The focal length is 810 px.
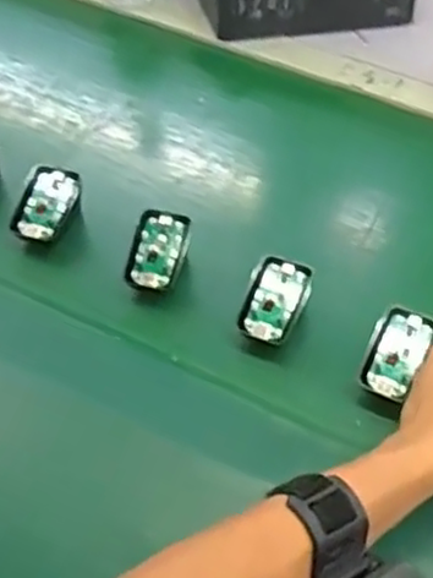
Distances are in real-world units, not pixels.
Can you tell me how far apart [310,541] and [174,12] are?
751 millimetres

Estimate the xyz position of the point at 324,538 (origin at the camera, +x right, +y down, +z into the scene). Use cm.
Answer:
(5.4, 12.3, 39.7)

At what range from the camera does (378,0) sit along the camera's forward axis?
91.5 centimetres

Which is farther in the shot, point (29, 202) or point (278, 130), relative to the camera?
point (278, 130)

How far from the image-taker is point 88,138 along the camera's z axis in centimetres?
79.8

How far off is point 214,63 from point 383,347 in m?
0.592

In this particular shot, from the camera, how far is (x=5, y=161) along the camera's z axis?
75.7cm

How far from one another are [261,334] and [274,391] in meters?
0.068

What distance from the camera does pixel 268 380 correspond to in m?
0.649

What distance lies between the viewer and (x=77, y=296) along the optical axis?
707mm

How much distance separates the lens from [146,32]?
1.029 meters

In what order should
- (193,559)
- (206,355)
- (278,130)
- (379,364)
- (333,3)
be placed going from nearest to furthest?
(193,559) < (379,364) < (206,355) < (333,3) < (278,130)

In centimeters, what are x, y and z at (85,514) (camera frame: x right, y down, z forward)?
(-10.1, 17.6, 65.3)

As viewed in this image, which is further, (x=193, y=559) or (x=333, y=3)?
(x=333, y=3)

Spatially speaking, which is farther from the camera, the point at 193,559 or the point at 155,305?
the point at 155,305

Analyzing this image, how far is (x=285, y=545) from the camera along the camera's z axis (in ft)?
1.270

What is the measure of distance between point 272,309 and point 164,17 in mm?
505

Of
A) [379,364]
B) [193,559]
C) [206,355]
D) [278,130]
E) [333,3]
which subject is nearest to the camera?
[193,559]

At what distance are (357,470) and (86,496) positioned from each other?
29.3cm

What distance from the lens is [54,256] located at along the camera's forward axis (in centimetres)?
71.7

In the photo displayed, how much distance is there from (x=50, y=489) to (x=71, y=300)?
0.158 m

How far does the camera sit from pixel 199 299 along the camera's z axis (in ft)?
2.238

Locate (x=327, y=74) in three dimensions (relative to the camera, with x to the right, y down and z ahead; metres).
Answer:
(0.123, -0.239, 0.887)
